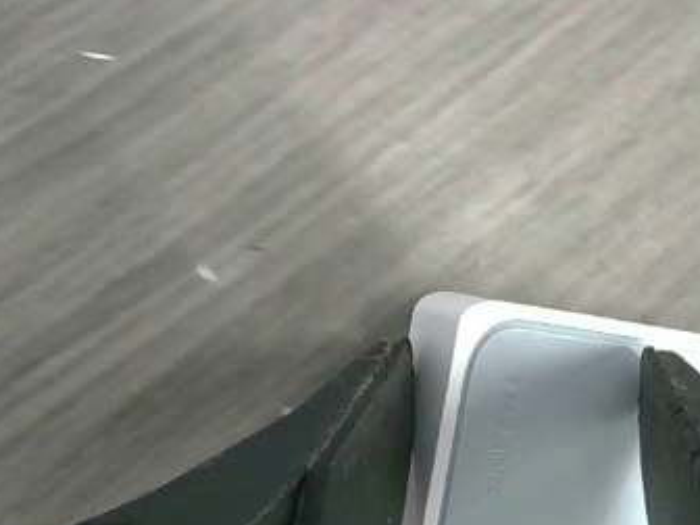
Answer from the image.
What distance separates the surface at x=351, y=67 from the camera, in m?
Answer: Approximately 0.153 meters
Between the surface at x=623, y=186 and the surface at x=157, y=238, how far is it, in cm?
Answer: Approximately 8.4 centimeters
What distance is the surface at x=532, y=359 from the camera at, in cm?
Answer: Approximately 13.6 centimeters
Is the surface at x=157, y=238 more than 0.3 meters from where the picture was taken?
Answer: No
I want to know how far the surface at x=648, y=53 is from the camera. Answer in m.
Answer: Approximately 0.167 meters
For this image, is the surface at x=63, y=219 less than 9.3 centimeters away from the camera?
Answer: No
